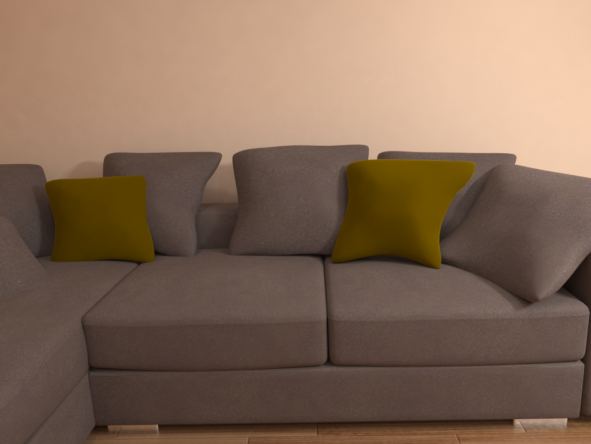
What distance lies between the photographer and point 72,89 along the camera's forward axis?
10.7 ft

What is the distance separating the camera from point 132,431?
221 centimetres

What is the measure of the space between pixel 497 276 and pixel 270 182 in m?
1.22

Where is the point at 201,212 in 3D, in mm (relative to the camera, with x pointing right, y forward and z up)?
(-544, 2971, 55)

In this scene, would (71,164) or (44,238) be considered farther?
(71,164)

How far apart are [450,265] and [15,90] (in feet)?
9.43

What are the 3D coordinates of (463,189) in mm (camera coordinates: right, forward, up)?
(853, 2603, 163)

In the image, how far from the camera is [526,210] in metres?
2.18

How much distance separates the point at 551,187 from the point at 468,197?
46cm

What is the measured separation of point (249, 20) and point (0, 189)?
173 centimetres

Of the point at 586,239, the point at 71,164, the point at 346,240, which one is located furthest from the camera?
the point at 71,164

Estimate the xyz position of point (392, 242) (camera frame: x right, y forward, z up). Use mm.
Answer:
(461, 2439, -98)

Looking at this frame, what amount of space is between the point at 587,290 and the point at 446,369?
0.64m

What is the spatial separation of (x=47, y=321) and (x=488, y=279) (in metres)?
1.82

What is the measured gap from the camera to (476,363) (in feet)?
6.70

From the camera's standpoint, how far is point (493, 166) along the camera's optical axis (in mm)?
2600

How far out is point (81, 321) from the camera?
81.9 inches

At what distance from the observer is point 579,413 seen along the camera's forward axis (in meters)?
2.09

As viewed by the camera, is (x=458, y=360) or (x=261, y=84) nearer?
(x=458, y=360)

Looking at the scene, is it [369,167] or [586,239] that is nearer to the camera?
[586,239]

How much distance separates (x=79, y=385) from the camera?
2.05m

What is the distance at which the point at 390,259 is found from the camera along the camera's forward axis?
255cm

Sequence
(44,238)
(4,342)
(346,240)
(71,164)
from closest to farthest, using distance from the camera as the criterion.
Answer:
(4,342)
(346,240)
(44,238)
(71,164)
